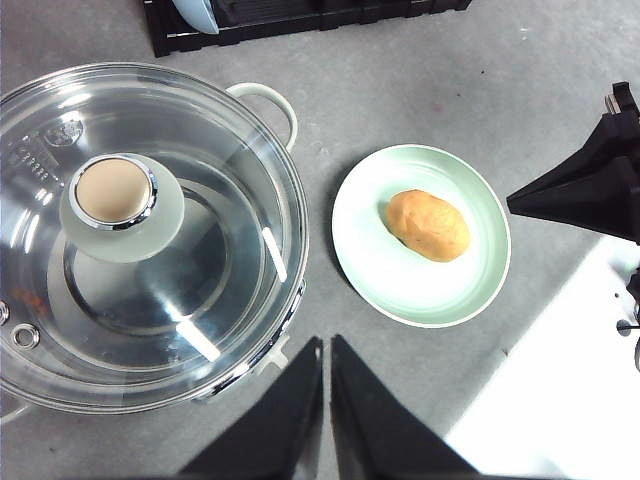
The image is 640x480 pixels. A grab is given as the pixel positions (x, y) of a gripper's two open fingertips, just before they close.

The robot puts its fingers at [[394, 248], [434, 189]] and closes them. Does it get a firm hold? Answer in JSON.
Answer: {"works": true}

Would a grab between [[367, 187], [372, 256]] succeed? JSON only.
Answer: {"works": false, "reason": "misses"}

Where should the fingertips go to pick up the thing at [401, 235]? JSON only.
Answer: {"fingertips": [[398, 251], [451, 200]]}

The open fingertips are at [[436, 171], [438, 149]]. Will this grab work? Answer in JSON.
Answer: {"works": true}

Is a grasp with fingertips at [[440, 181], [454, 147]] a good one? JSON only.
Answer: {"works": true}

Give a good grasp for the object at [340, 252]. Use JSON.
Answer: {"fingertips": [[417, 173], [426, 137]]}

